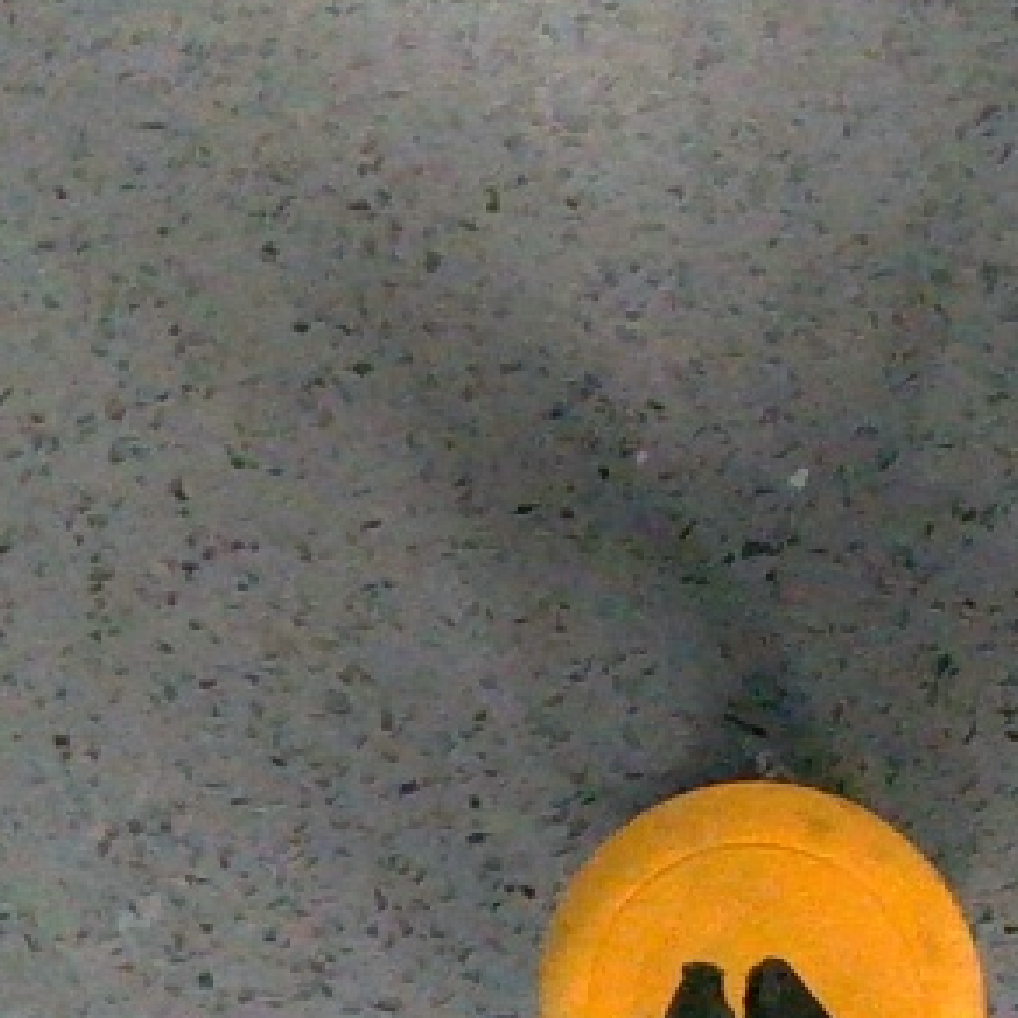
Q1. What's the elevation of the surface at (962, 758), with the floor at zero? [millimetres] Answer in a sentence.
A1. It's 0 mm up.

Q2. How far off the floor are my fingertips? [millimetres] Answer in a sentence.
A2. The drop is 84 mm.

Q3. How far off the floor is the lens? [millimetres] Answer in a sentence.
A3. It's 186 mm up.

